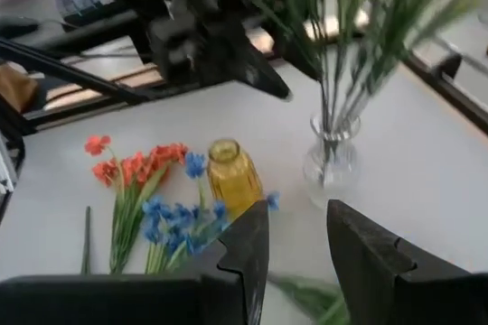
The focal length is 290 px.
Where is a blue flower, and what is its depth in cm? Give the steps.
Pixel: (195, 159)
Endpoints: (195, 153), (195, 178)
Size in the image = 178 - 153 = 25 px
Real size ~ 3.5 cm
Distance from the camera = focal length * real size / size in the image = 290 * 3.5 / 25 = 40.6 cm
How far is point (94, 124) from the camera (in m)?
0.535
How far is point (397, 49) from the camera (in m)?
0.193
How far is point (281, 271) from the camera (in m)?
0.340
